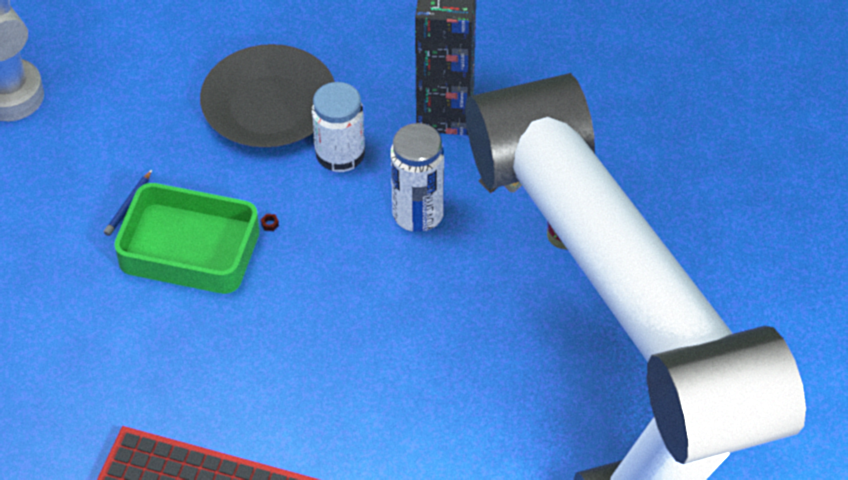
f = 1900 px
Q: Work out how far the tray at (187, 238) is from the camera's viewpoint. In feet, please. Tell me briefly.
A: It's roughly 7.4 ft from the lens.
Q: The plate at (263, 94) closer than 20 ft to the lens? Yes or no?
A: yes
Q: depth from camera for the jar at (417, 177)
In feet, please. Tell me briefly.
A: Around 7.2 ft.
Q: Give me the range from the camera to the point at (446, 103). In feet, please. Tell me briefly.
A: Around 7.6 ft.
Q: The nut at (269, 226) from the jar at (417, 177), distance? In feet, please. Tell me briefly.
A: 0.7 ft or so.
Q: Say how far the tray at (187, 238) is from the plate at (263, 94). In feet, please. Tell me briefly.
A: Best guess: 0.8 ft.
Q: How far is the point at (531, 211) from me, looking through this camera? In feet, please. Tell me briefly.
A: Looks like 7.5 ft.
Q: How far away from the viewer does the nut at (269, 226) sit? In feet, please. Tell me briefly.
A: 7.4 ft.
